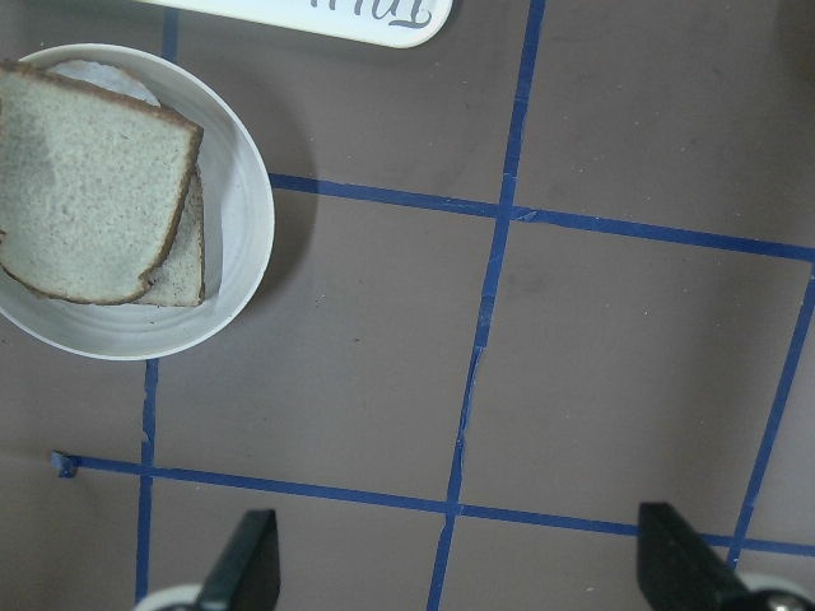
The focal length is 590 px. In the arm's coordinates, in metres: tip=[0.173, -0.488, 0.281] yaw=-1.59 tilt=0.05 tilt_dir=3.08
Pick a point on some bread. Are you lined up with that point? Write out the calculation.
Bread: pixel (97, 162)
Going straight down, the gripper lands at: (427, 323)
Gap right in the image ≈ -0.204 m
Gap up in the image ≈ 0.119 m
Image right, in the arm's axes = (cos(yaw), sin(yaw)) = (cos(-1.59), sin(-1.59)) = (-0.019, -1.000)
Image up, in the arm's axes = (-sin(yaw), cos(yaw)) = (1.000, -0.019)
Move = gap right * image right + gap up * image up = -0.204 * (-0.019, -1.000) + 0.119 * (1.000, -0.019) = (0.123, 0.202) m
Goal = tip + move = (0.173, -0.488) + (0.123, 0.202) = (0.296, -0.286) m
Length of the move = sqrt(0.123^2 + 0.202^2) = 0.237 m
Lined up (within 0.02 m)? 0.237 >= 0.02, so no
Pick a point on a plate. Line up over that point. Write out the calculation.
Plate: pixel (129, 331)
Going straight down, the gripper lands at: (427, 323)
Gap right in the image ≈ -0.216 m
Gap up in the image ≈ 0.003 m
Image right, in the arm's axes = (cos(yaw), sin(yaw)) = (cos(-1.59), sin(-1.59)) = (-0.019, -1.000)
Image up, in the arm's axes = (-sin(yaw), cos(yaw)) = (1.000, -0.019)
Move = gap right * image right + gap up * image up = -0.216 * (-0.019, -1.000) + 0.003 * (1.000, -0.019) = (0.007, 0.216) m
Goal = tip + move = (0.173, -0.488) + (0.007, 0.216) = (0.180, -0.272) m
Length of the move = sqrt(0.007^2 + 0.216^2) = 0.216 m
Lined up to begin with (within 0.02 m)? 0.216 >= 0.02, so no
